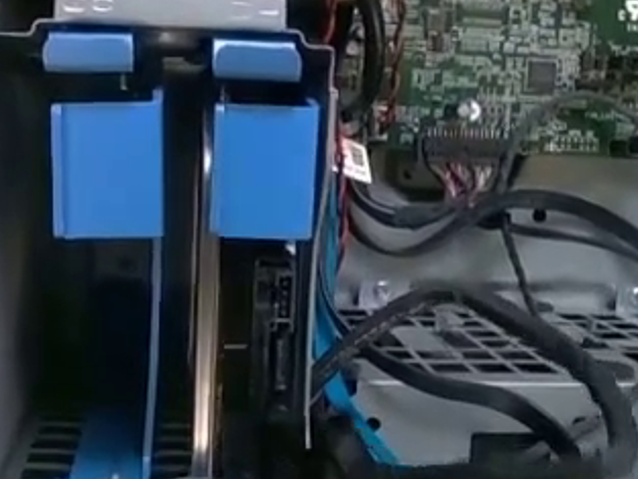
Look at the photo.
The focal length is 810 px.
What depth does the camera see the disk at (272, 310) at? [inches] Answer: 6.5 inches
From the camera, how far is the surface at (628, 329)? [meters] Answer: 0.310 meters
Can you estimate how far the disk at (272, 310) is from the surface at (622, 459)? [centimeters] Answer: 12.6 centimeters
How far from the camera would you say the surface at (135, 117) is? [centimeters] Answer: 15.0 centimeters
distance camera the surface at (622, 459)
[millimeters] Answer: 236 millimeters
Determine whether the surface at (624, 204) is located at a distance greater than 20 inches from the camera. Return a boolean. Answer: False
